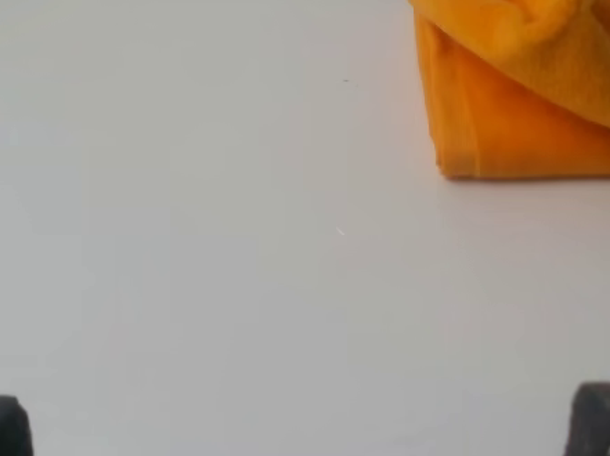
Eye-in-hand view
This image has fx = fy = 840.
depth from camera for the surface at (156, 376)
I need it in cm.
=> 42.2 centimeters.
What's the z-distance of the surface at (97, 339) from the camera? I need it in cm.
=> 43.4 centimeters.
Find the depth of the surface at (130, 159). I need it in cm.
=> 51.3 centimeters.
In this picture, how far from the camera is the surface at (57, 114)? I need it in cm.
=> 53.7 centimeters.
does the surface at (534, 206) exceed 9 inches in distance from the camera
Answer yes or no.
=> Yes.
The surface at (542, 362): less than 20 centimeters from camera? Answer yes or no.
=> No.
